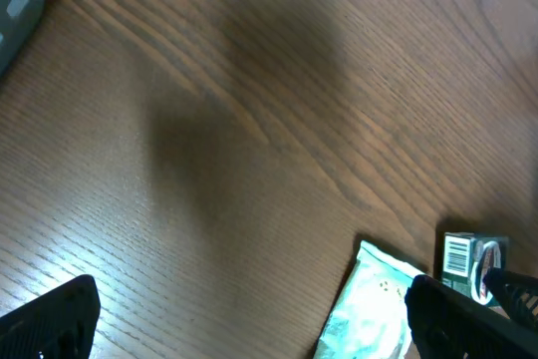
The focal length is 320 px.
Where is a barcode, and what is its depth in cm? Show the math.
Location: (458, 244)
Opposite edges: (455, 274), (457, 238)
Size in the image = sqrt((457 - 455)^2 + (274 - 238)^2) = 36 px
Real size: about 3.0 cm
Depth = focal length * real size / size in the image = 320 * 3.0 / 36 = 26.7 cm
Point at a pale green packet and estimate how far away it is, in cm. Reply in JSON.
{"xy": [368, 330], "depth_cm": 24.0}
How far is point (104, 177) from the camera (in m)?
0.215
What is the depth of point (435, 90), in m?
0.291
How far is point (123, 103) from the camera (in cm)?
21.8
